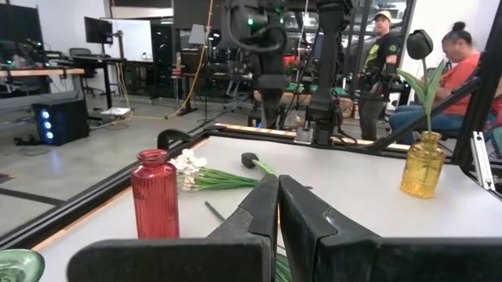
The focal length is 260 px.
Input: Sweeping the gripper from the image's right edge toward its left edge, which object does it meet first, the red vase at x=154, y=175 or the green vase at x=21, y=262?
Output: The red vase.
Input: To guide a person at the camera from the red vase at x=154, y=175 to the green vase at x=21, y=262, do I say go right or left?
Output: Left.
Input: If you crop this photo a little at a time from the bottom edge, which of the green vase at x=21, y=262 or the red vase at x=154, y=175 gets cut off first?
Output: The green vase.
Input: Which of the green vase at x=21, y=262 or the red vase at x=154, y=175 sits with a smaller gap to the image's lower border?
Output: The green vase.
